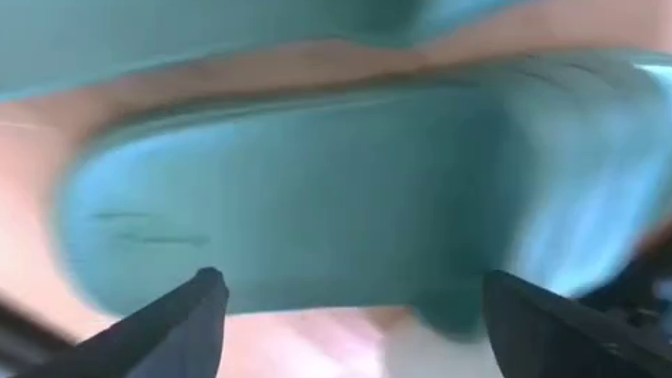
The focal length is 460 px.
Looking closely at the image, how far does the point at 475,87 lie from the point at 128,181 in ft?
0.385

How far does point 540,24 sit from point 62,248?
198 mm

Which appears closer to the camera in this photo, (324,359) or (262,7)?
(262,7)

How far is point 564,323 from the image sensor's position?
7.9cm

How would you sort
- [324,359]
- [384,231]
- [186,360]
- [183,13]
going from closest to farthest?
[186,360], [183,13], [384,231], [324,359]

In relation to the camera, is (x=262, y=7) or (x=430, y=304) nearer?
(x=262, y=7)

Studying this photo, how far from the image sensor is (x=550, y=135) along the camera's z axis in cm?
13.9

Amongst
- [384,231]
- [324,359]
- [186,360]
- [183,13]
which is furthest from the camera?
[324,359]

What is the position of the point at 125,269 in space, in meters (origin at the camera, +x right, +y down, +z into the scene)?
(-0.077, 0.029, 0.163)

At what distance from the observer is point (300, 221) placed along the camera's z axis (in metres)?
0.168

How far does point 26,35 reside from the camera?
0.394 ft

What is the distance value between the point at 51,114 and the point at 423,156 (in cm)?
12.6

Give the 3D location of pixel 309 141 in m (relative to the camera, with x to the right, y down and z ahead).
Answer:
(-0.009, -0.016, 0.157)

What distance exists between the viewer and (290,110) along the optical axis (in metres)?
0.152

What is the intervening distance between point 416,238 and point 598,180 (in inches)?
2.51

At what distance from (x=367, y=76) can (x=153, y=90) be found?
0.077 m

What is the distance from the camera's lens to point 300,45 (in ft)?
0.533

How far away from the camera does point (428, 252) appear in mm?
174

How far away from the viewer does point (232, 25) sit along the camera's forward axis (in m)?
0.142

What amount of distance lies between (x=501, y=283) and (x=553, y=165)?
0.059 meters

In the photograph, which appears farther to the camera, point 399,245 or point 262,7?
point 399,245

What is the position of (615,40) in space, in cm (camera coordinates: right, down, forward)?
(11.7, -6.2, 19.7)

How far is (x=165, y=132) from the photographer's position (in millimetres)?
147
